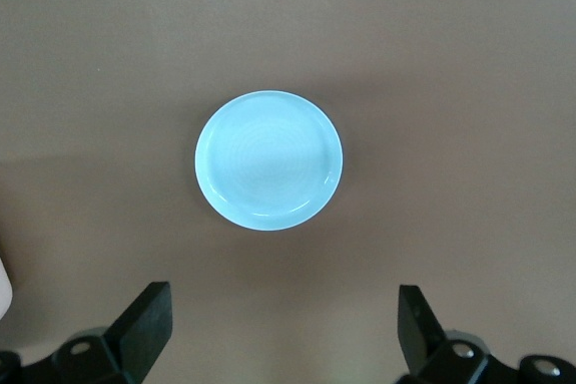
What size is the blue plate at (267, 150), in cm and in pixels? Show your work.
True span ≈ 18.3 cm
Edges: (195, 160), (342, 160)
Span in the image = 342 - 195 = 147 px
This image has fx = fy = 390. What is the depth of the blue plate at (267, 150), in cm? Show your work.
Depth = focal length * true span / span in the image = 390 * 18.3 / 147 = 48.6 cm
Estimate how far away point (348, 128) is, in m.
0.509
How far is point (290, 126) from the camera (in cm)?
49.6
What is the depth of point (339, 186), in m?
0.530
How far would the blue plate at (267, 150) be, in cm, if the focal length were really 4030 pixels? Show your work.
Depth = focal length * true span / span in the image = 4030 * 18.3 / 147 = 501.7 cm
